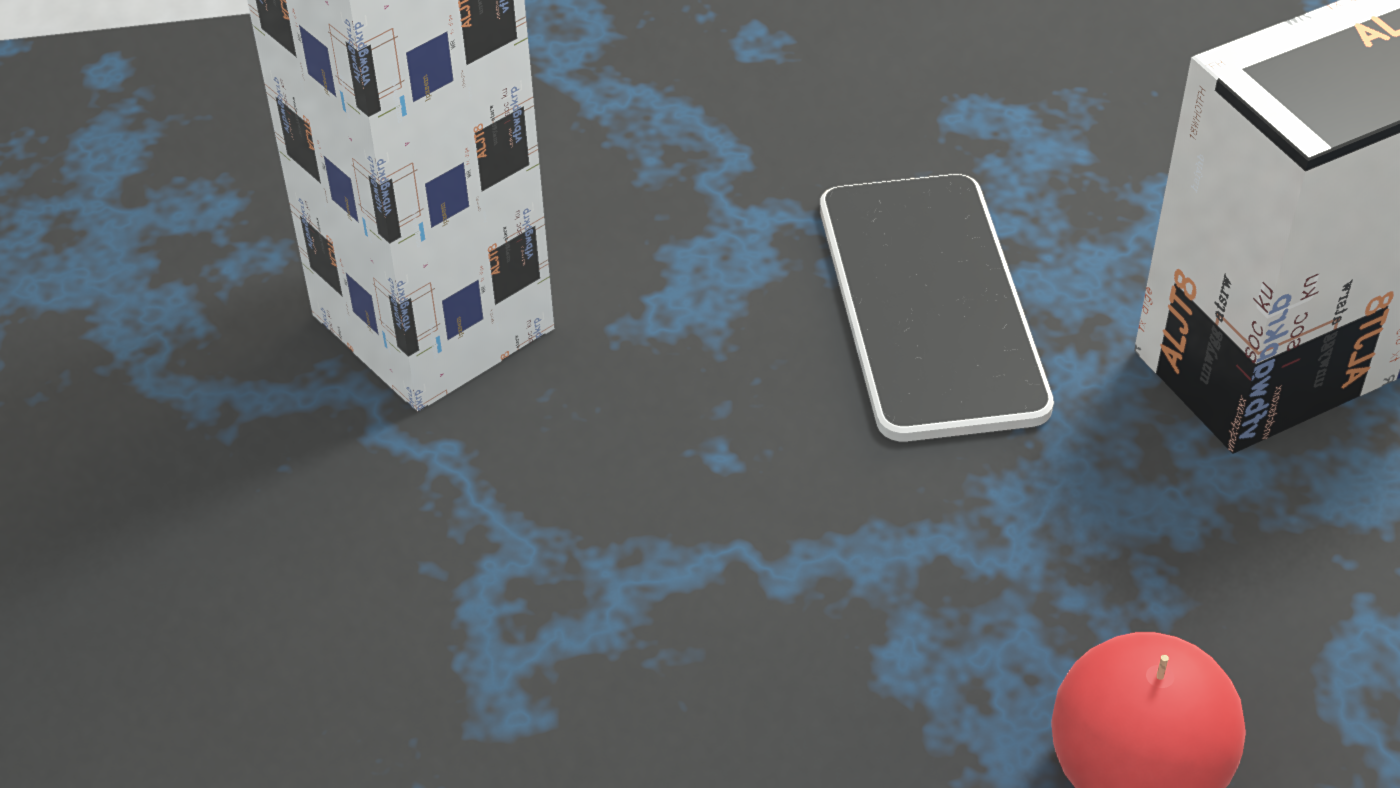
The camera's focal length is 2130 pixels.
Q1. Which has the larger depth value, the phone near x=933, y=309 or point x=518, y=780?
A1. The phone near x=933, y=309.

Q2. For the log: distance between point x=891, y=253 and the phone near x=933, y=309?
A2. 3.7 centimeters.

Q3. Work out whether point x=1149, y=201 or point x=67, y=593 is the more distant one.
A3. Point x=1149, y=201.

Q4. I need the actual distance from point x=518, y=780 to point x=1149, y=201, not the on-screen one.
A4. 39.0 centimeters.

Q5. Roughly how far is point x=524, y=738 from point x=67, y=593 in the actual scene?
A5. 18.5 centimeters.

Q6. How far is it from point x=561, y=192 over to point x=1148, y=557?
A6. 30.8 centimeters.

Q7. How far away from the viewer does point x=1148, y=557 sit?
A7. 79.3 centimeters.

